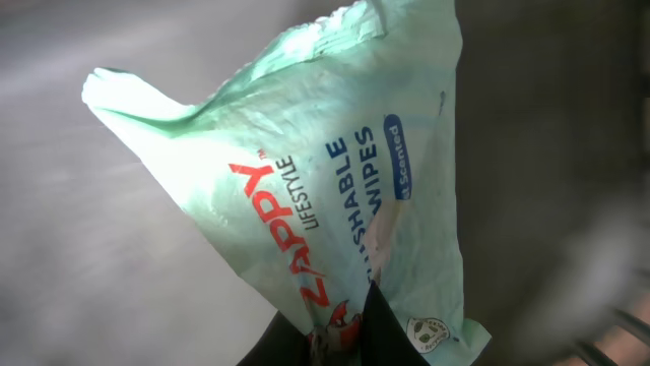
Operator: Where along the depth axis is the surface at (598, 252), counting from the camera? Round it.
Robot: 16cm from the camera.
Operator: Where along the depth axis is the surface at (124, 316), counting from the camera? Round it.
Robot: 15cm from the camera.
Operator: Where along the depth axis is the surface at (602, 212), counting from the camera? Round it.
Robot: 15cm from the camera.
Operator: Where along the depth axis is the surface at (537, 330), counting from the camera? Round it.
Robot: 17cm from the camera.
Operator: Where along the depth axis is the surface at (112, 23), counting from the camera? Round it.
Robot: 11cm from the camera.
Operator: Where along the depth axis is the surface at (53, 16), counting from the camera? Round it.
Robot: 11cm from the camera.
